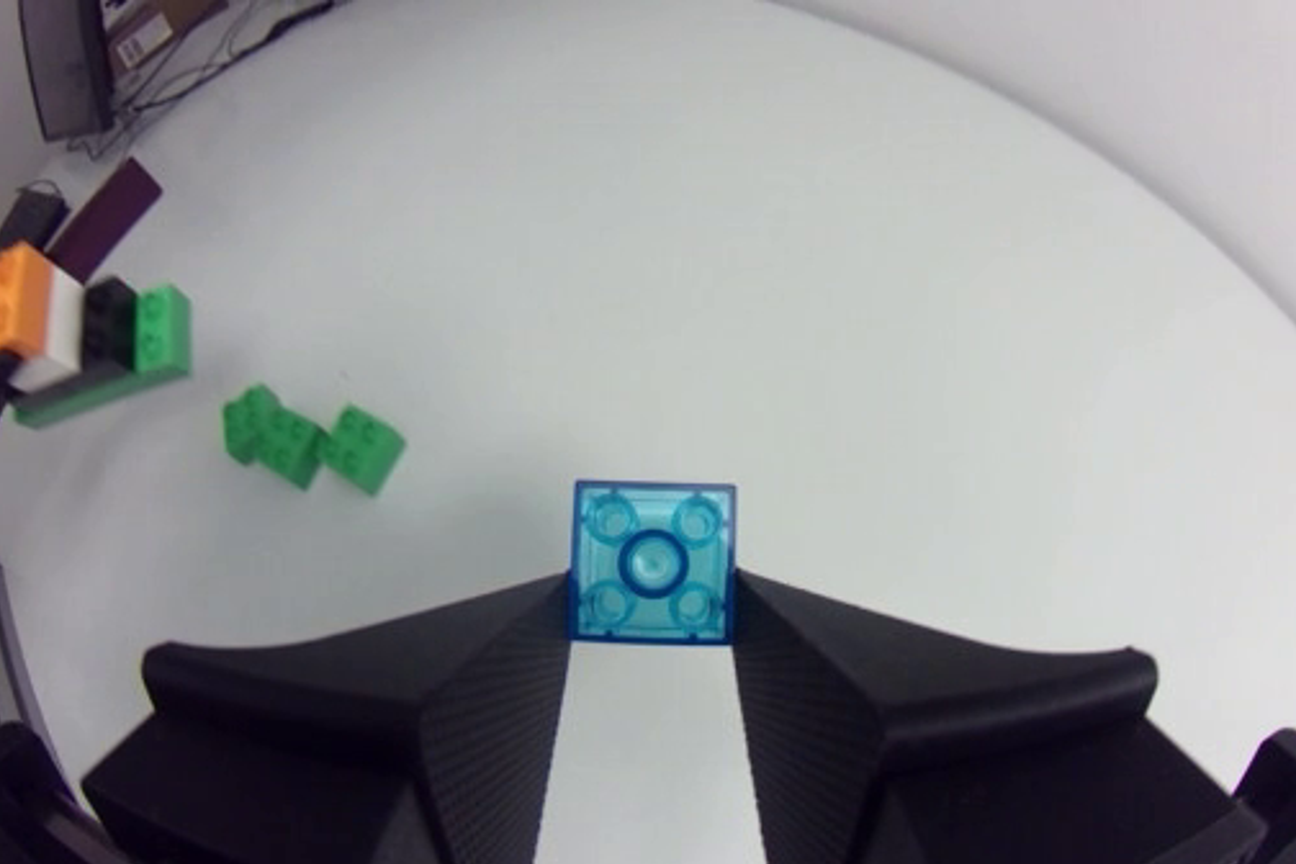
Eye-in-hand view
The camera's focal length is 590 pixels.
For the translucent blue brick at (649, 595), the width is 0.030 m.
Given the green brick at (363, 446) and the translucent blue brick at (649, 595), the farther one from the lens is the green brick.
